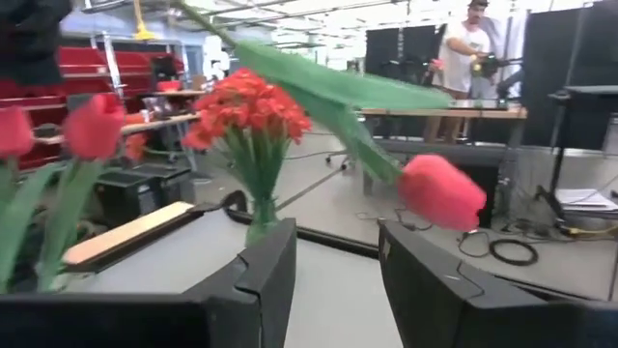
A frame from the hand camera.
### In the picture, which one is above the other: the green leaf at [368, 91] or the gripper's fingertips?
The green leaf at [368, 91]

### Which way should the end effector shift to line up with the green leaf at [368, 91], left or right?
Right

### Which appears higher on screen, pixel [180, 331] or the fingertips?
The fingertips

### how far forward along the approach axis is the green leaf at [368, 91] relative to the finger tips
Approximately 4.0cm

